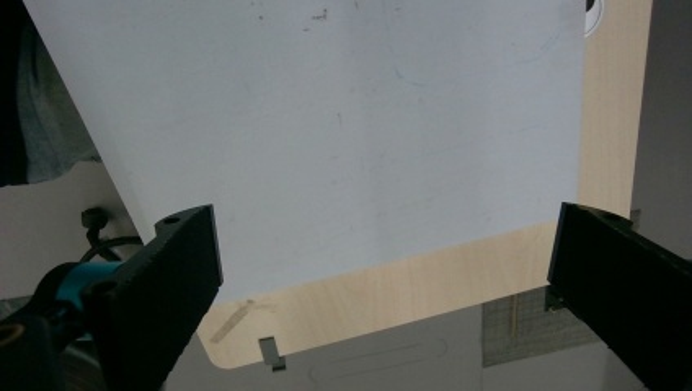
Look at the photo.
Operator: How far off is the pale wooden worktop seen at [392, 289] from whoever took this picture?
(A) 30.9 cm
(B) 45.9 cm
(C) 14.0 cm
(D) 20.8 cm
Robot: B
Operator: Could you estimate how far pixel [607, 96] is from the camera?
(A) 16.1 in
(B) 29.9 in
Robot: A
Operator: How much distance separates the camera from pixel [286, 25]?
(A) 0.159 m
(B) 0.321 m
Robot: B
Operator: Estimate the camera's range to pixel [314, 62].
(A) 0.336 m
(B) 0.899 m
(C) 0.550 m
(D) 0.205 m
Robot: A
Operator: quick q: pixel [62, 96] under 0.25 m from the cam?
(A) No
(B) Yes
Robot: A
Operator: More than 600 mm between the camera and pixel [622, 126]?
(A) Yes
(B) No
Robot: B
